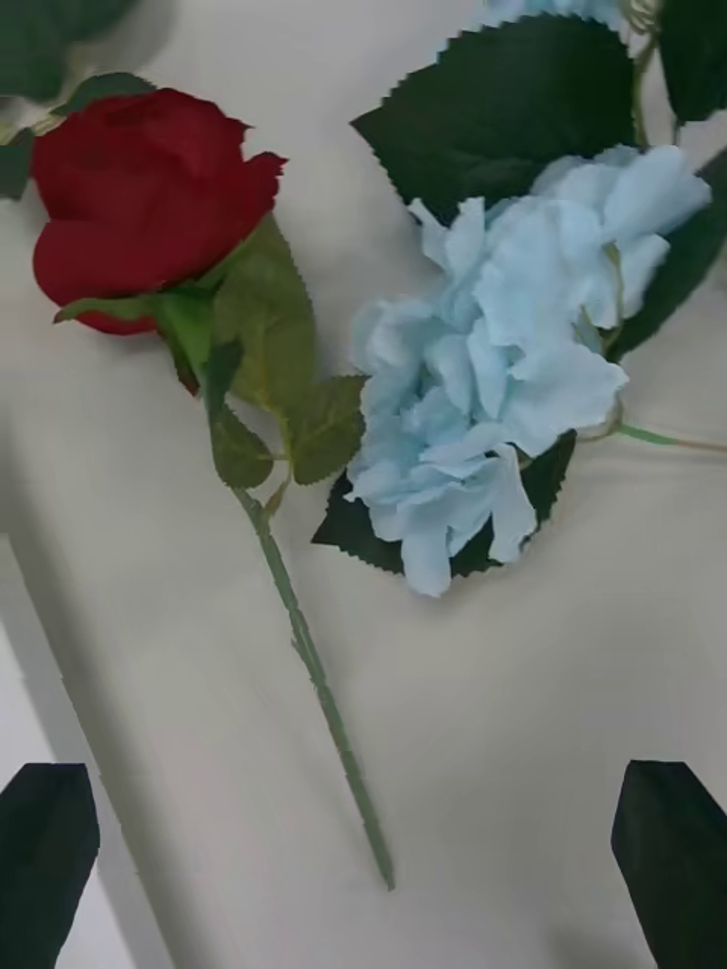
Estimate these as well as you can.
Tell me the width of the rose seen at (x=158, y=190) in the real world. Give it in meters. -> Approximately 0.077 meters.
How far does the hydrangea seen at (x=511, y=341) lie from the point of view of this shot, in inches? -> Approximately 7.2 inches.
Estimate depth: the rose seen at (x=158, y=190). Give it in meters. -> Approximately 0.185 meters.
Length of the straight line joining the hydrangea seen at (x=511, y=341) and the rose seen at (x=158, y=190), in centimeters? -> Approximately 12.0 centimeters.
